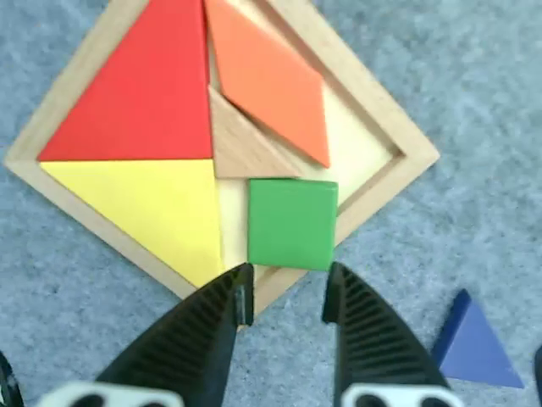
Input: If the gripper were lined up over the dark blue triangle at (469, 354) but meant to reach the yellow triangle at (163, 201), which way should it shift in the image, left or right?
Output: left
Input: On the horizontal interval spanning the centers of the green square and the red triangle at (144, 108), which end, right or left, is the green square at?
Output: right
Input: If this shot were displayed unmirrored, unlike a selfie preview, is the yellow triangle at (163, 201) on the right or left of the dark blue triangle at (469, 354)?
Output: left
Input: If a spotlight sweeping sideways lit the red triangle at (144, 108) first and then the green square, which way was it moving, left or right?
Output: right
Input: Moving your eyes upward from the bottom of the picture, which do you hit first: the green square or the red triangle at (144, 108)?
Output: the green square
